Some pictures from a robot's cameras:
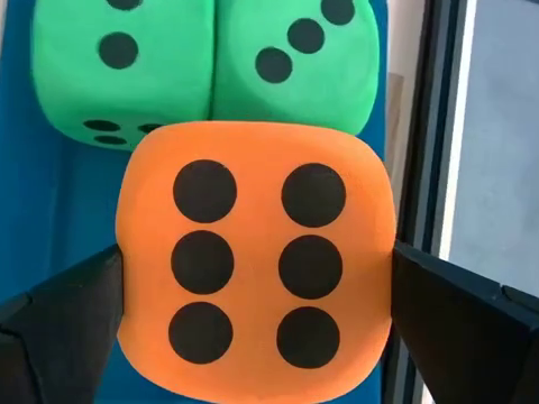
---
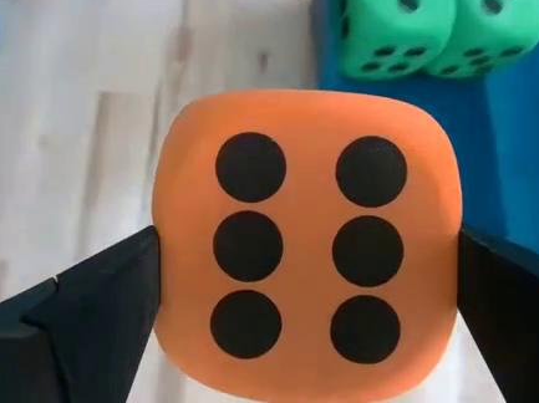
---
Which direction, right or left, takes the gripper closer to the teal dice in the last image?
right
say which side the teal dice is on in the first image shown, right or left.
left
